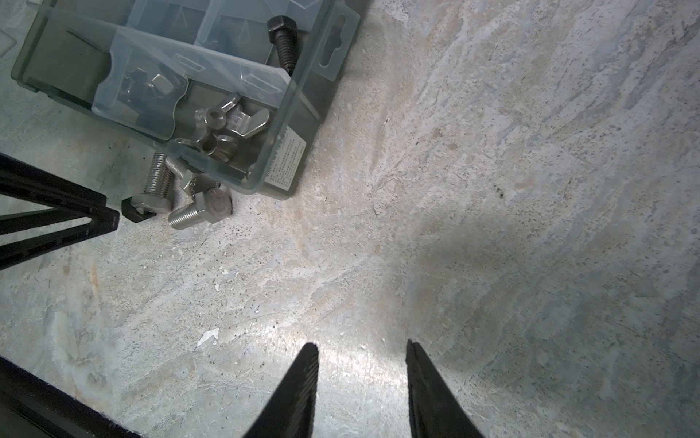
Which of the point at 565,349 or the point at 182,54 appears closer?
the point at 565,349

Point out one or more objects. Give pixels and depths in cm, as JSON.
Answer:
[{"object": "black screw", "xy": [283, 37], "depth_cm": 18.7}]

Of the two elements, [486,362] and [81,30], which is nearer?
[486,362]

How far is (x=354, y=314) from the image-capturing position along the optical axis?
163mm

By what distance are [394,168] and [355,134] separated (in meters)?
0.038

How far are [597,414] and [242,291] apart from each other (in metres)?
0.222

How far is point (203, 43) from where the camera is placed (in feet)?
0.517

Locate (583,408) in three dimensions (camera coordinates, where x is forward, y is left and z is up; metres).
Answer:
(0.126, -0.116, -0.093)

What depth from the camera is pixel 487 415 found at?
136 millimetres

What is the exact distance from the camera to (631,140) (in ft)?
0.448

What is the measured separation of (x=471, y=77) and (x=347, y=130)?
0.294ft

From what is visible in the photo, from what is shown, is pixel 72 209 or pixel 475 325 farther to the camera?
pixel 72 209

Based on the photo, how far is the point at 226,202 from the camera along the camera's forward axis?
19.6cm

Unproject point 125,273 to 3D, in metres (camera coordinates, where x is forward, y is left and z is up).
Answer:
(0.221, 0.210, -0.049)

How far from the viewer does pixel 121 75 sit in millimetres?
180

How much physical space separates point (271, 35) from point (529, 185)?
0.207 metres

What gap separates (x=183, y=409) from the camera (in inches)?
7.35

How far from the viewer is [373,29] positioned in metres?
0.189
